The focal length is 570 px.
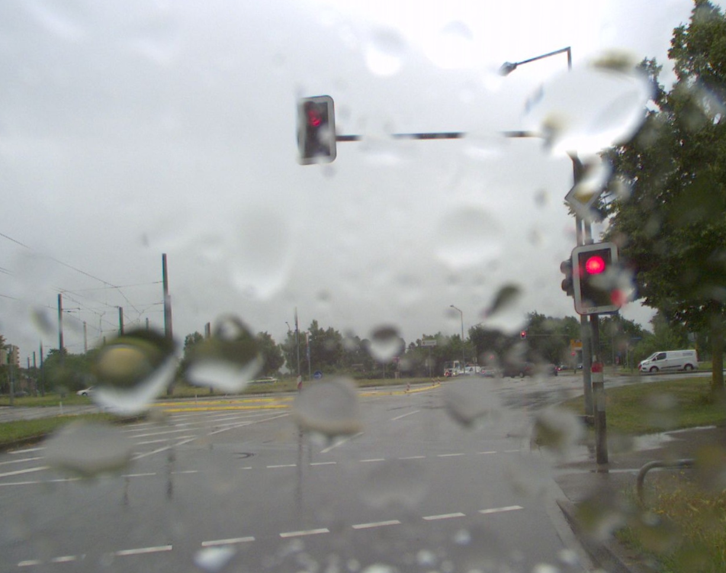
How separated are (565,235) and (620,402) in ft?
36.9

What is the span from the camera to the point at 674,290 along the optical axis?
72.7 ft

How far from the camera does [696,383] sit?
1030 inches

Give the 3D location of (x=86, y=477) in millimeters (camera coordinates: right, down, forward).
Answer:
(-3953, 2730, 8062)

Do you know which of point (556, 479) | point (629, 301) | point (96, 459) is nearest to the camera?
point (556, 479)

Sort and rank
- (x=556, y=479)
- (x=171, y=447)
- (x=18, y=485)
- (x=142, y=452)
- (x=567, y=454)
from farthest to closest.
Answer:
(x=171, y=447), (x=142, y=452), (x=567, y=454), (x=18, y=485), (x=556, y=479)

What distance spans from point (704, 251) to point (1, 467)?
52.1ft

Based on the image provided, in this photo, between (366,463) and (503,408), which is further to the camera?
(503,408)

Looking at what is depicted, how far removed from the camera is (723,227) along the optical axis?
46.1 feet

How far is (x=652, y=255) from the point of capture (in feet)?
56.7

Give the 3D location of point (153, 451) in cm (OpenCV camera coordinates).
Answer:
(-398, 314, 1071)

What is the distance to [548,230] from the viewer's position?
29.4 feet

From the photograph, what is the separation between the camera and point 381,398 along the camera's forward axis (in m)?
25.1

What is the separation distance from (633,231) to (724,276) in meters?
3.25

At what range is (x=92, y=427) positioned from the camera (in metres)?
14.5

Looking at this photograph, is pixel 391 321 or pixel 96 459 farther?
pixel 391 321

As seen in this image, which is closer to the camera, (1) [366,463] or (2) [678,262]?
(1) [366,463]

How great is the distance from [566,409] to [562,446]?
18.2ft

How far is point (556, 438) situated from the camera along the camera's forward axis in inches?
415

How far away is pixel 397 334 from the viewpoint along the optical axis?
45.2 metres

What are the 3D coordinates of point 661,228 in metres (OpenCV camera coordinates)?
(8.90, -1.62, 17.18)

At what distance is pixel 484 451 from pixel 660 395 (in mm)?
13865

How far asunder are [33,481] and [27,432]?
5679 millimetres
